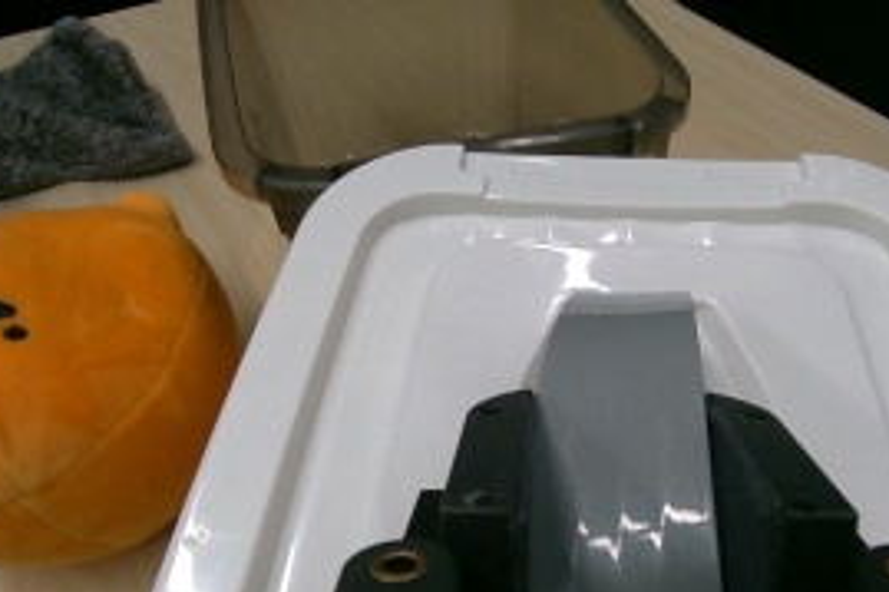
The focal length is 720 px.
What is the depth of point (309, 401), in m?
0.143
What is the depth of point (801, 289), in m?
0.175
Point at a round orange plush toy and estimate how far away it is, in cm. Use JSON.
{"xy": [38, 388], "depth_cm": 21.0}
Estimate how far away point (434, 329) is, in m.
0.163
